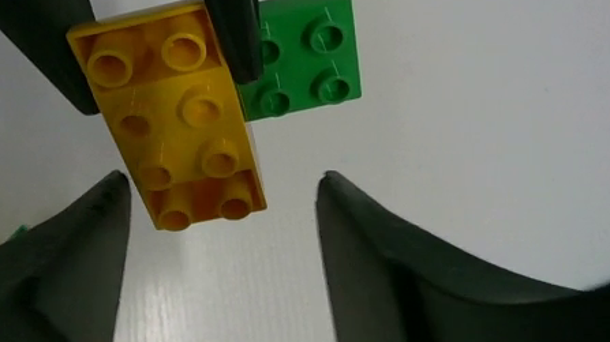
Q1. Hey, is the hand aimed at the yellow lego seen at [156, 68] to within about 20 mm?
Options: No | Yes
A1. No

